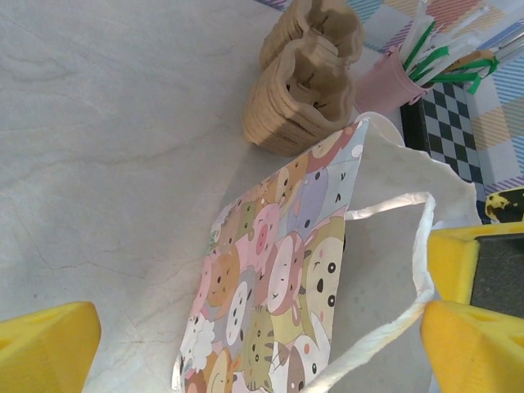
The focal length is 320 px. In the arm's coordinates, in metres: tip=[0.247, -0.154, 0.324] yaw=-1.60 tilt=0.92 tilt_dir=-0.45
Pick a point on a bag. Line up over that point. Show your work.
Bag: at (257, 335)
Going straight down, the gripper lands at: (124, 318)
Gap right in the picture ≈ 0.057 m
Gap up in the picture ≈ -0.010 m
Picture right, in the arm's axes = (cos(yaw), sin(yaw)) = (cos(-1.60), sin(-1.60)) = (-0.029, -1.000)
Picture up, in the arm's axes = (-sin(yaw), cos(yaw)) = (1.000, -0.029)
Move = gap right · picture right + gap up · picture up = 0.057 · (-0.029, -1.000) + (-0.010) · (1.000, -0.029) = (-0.012, -0.057) m
New position = tip + move = (0.247, -0.154) + (-0.012, -0.057) = (0.235, -0.211) m
Length of the move = √((-0.012)² + (-0.057)²) = 0.058 m
Lined up before moving (within 0.02 m)? 0.058 ≥ 0.02, so no
